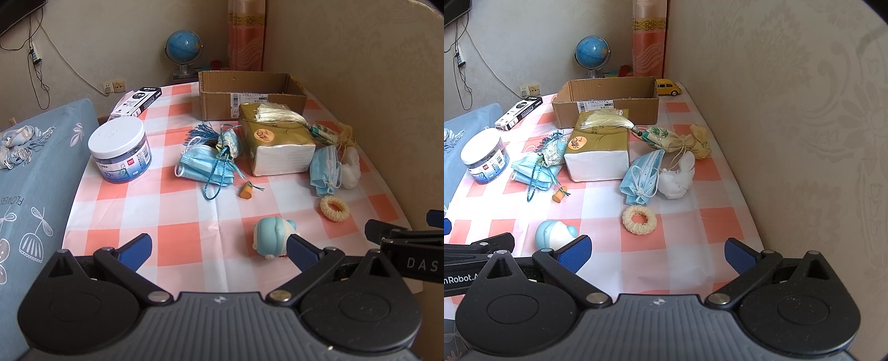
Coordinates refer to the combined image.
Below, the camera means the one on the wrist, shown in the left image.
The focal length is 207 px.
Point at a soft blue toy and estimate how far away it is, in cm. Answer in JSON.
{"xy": [273, 239], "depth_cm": 20.6}
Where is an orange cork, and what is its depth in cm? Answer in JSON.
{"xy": [245, 192], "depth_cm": 28.3}
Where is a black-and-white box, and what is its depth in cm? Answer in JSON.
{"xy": [137, 101], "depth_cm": 46.0}
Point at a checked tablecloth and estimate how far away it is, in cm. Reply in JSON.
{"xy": [194, 222], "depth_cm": 26.5}
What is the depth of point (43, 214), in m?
0.471
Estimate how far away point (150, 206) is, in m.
0.283
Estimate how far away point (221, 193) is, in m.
0.297
